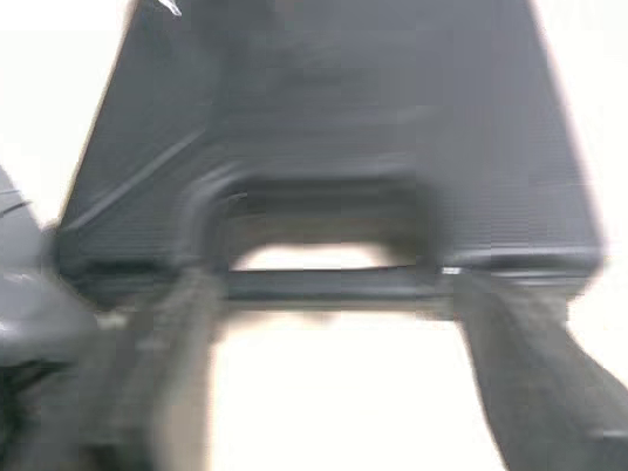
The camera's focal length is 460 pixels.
### The case at pixel x=339, y=96 vs the surface at x=42, y=157: is the first one farther from the camera?
No

### The surface at x=205, y=70 vs the surface at x=340, y=444: is the first one farther from the camera?
Yes

### I'd like the distance from the camera to the surface at x=281, y=443.
199 millimetres

### what is distance of the surface at x=256, y=408 to the camera
206 millimetres

### In this picture, how far from the camera is the surface at x=401, y=69?
215 millimetres

### Does the surface at x=328, y=389 sit beyond the 90 millimetres mark from the camera?
Yes

